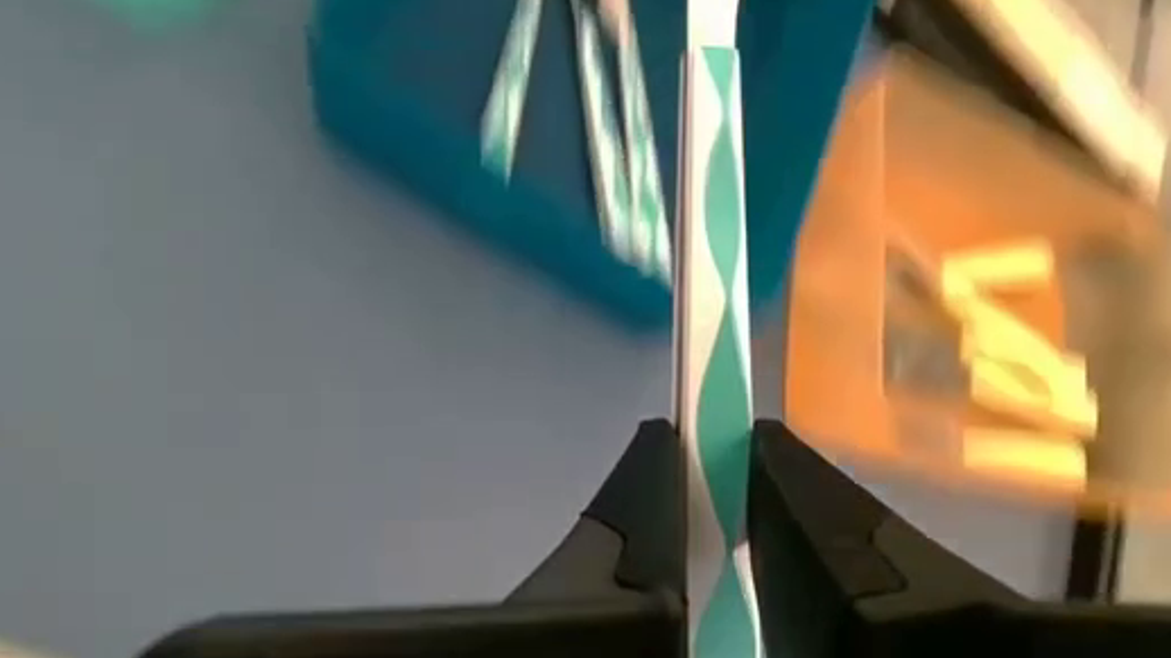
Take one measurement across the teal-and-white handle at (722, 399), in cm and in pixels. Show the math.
Real size ≈ 1.0 cm
Opposite edges: (678, 401), (752, 399)
Apparent size = √((752 − 678)² + (401 − 399)²) = 74 px
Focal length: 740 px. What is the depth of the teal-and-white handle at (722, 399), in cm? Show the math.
Distance from the camera = focal length × real size ÷ apparent size = 740 × 1.0 ÷ 74 = 10.0 cm
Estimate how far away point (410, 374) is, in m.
0.270
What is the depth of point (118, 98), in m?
0.242
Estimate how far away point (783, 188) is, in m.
0.317
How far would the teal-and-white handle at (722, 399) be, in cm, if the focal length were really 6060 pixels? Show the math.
Distance from the camera = focal length × real size ÷ apparent size = 6060 × 1.0 ÷ 74 = 81.9 cm
